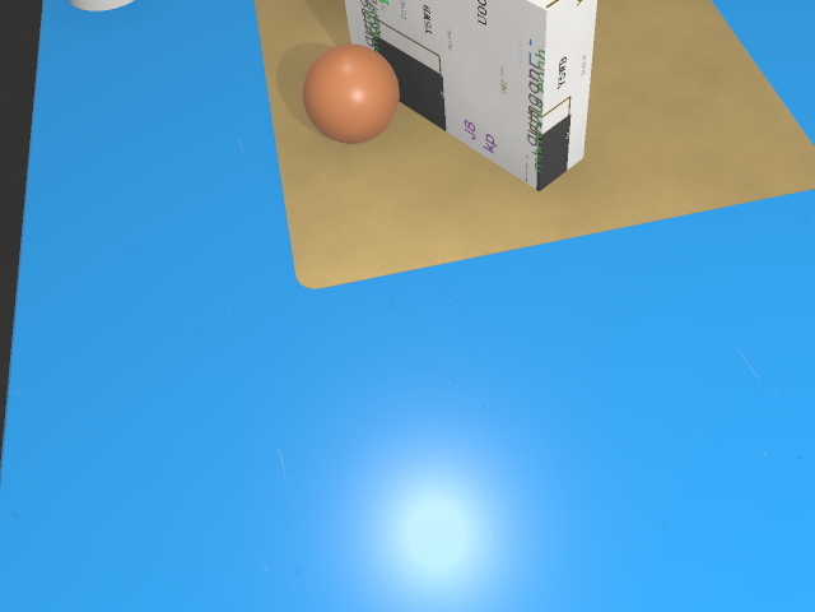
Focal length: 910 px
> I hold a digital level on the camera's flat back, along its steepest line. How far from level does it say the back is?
38°.
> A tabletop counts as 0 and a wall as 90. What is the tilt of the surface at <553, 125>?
90°.
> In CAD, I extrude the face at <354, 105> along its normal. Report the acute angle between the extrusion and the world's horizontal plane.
25°.
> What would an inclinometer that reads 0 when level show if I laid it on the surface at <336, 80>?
36°.
